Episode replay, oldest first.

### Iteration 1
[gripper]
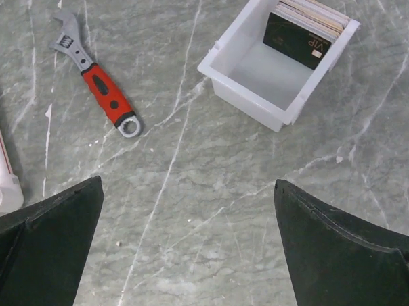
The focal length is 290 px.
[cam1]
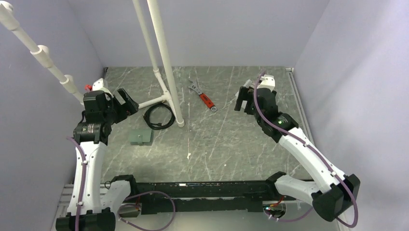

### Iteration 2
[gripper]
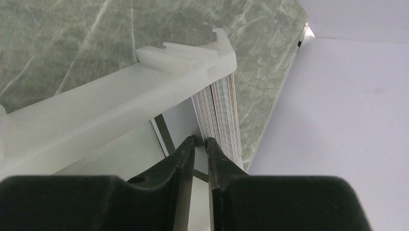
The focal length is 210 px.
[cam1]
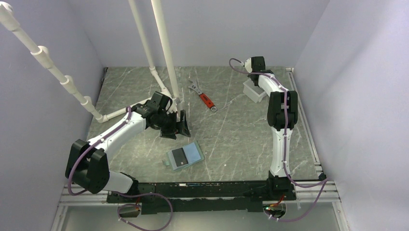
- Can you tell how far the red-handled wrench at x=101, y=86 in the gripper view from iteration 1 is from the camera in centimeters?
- It's 41.8 centimetres away.

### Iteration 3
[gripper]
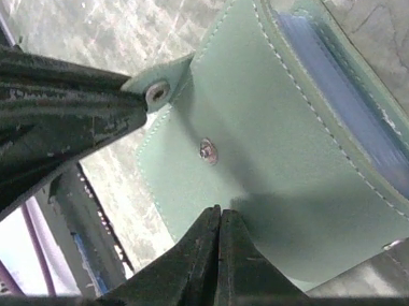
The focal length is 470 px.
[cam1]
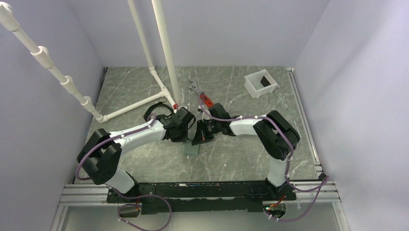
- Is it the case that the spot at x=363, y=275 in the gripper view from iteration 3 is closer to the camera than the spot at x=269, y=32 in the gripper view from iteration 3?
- no
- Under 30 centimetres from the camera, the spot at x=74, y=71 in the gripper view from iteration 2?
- yes
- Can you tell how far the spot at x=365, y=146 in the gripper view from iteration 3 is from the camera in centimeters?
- The depth is 10.8 centimetres.
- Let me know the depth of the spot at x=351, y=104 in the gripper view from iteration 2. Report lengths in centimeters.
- Depth: 28.8 centimetres.
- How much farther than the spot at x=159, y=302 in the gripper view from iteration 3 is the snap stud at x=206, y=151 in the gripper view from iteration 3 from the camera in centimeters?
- 7.3 centimetres.
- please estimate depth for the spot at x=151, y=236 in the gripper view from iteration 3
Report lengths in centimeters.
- That's 27.4 centimetres.
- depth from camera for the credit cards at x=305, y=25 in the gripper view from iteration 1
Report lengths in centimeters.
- The depth is 35.2 centimetres.
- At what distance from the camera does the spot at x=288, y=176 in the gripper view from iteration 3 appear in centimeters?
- Close to 12.1 centimetres.
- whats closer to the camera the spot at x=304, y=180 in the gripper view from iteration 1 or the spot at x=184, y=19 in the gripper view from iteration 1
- Pretty sure it's the spot at x=304, y=180 in the gripper view from iteration 1.
